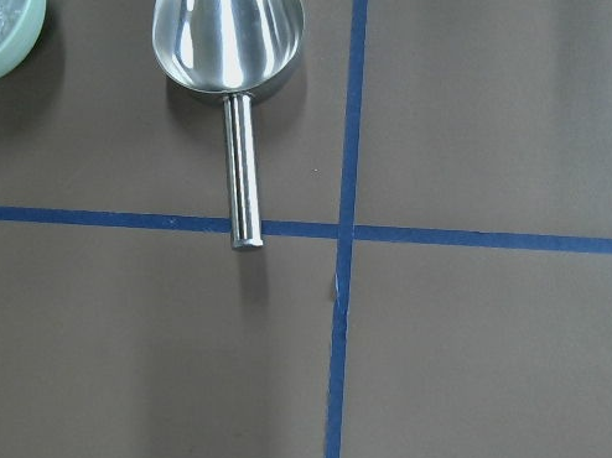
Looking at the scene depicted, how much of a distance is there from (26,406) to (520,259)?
0.34m

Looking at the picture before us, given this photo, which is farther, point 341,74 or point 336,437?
point 341,74

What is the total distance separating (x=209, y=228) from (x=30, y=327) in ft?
0.46

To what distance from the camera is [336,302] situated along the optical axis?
379 mm

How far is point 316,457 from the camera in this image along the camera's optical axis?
36.9 centimetres

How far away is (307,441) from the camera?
0.37m

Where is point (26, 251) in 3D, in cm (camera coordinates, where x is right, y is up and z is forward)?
(-19.3, -1.6, 39.2)

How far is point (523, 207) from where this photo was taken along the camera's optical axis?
1.247ft

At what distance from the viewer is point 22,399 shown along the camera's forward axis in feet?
1.25

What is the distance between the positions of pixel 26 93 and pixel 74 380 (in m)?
0.20

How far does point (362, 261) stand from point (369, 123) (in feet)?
0.31

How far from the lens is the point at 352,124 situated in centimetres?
39.1

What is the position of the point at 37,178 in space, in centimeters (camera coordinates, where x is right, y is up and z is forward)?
(-18.7, 3.5, 39.7)

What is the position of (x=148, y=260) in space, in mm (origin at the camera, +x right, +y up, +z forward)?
(-108, -22, 387)

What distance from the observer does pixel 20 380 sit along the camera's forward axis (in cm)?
38.2

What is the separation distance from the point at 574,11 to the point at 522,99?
0.07 meters

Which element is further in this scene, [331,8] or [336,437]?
[331,8]

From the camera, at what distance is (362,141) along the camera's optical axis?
39.0cm

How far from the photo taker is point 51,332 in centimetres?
38.5

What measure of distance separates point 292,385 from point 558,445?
0.17m
